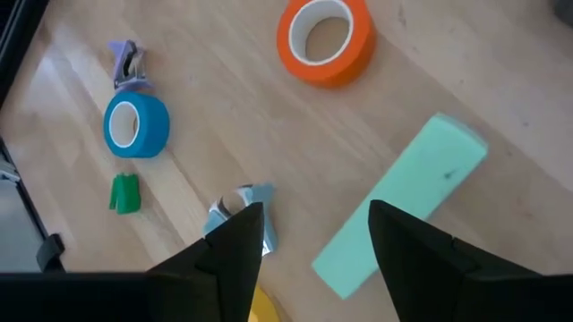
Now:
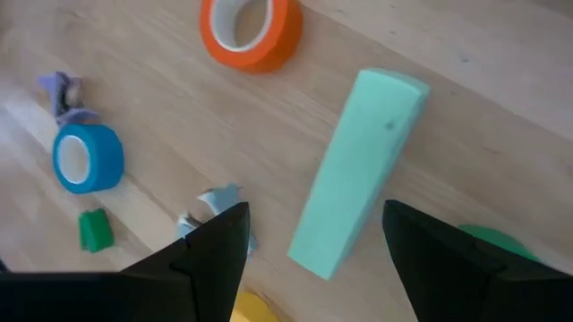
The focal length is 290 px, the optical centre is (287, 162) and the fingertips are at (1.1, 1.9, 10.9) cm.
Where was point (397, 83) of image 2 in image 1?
[465, 138]
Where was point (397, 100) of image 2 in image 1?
[461, 154]
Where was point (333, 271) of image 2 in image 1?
[352, 293]
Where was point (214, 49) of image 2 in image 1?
[286, 57]
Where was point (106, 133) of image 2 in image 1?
[158, 107]
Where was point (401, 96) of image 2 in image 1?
[466, 151]
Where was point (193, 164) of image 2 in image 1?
[235, 156]
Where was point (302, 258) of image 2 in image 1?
[324, 273]
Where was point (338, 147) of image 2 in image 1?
[391, 181]
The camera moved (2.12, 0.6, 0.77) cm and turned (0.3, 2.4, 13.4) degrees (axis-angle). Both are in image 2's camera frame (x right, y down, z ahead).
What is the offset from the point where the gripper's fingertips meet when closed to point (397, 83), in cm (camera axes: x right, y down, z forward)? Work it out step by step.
In image 1: (465, 138)
Lens distortion: small
Without the rotation = (465, 138) rotated by (-0.3, -2.4, -13.4) degrees = (439, 102)
Disparity in x = 439 - 397 = 42 px
Pixels from centre = 439 - 287 = 152 px
Depth = (focal length × move right - pixels from centre × move ahead) / disparity = (290 × 2.12 - 152 × 0.77) / 42 = (614.8 - 117.04) / 42 = 497.76 / 42 = 11.9 cm
Right of the camera = (x - centre x) × depth / focal length = (397 - 287) × 11.9 / 290 = 4.5 cm
Down from the camera = (y - centre y) × depth / focal length = (83 - 162) × 11.9 / 290 = -3.2 cm
From the fingertips = (right, down, depth) - fingertips = (4.5, -3.2, 11.9) - (1.1, 1.9, 10.9) = (3.4, -5.1, 1.0) cm
Between the fingers? no
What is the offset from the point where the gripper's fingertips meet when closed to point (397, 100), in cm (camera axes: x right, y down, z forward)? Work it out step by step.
In image 1: (461, 154)
Lens distortion: small
Without the rotation = (461, 154) rotated by (-0.3, -2.4, -13.4) degrees = (439, 118)
Disparity in x = 439 - 397 = 42 px
Pixels from centre = 439 - 287 = 152 px
Depth = (focal length × move right - pixels from centre × move ahead) / disparity = (290 × 2.12 - 152 × 0.77) / 42 = (614.8 - 117.04) / 42 = 497.76 / 42 = 11.9 cm
Right of the camera = (x - centre x) × depth / focal length = (397 - 287) × 11.9 / 290 = 4.5 cm
Down from the camera = (y - centre y) × depth / focal length = (100 - 162) × 11.9 / 290 = -2.5 cm
From the fingertips = (right, down, depth) - fingertips = (4.5, -2.5, 11.9) - (1.1, 1.9, 10.9) = (3.4, -4.4, 1.0) cm
Between the fingers? no
